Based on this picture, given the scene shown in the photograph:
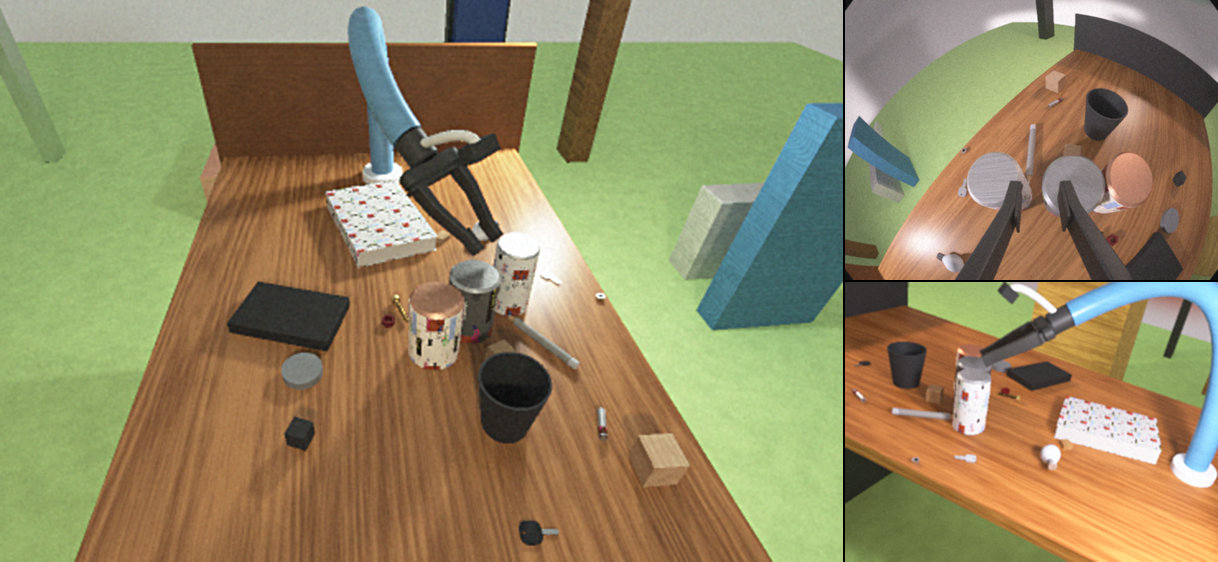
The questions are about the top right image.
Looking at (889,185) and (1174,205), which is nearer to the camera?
(1174,205)

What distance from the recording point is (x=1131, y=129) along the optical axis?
296 millimetres

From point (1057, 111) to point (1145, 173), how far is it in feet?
0.837

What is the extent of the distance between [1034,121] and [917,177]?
143.3cm

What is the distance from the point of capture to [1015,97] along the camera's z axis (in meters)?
0.391

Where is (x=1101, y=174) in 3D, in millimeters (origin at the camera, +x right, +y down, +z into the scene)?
(81, 40, 145)

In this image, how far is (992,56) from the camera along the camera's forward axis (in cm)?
226.7

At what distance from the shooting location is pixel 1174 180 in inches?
7.99

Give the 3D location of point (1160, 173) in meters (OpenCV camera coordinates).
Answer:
(0.304, 0.079, 0.224)

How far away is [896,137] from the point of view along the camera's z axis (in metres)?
1.452

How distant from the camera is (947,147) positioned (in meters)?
1.239

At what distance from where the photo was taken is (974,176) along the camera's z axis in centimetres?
14.6

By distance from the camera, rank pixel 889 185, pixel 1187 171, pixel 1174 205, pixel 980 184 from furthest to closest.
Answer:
pixel 889 185
pixel 1187 171
pixel 1174 205
pixel 980 184

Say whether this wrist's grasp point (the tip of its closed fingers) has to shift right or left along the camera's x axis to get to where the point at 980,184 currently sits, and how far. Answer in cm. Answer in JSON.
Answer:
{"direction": "left", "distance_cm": 6.4}

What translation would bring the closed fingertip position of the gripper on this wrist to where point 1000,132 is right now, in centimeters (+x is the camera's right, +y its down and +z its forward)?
(-8.2, -6.4, 21.1)

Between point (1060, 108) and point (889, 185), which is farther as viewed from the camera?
point (889, 185)

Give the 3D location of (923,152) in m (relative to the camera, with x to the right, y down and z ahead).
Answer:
(-1.190, 0.145, 1.239)

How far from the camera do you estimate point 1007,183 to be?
0.139 m

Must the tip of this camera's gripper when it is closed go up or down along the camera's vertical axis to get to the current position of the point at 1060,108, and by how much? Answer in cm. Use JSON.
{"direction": "up", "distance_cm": 12.5}

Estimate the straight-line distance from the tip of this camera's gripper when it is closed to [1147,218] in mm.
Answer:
259

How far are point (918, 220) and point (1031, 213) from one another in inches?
11.01

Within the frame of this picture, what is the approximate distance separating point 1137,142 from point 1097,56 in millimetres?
451

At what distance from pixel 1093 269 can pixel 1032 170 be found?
0.704 feet

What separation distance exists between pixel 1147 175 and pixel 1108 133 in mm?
136

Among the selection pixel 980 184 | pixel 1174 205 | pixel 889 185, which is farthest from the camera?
pixel 889 185

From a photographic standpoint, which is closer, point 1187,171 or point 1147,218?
point 1147,218

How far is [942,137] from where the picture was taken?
1321 mm
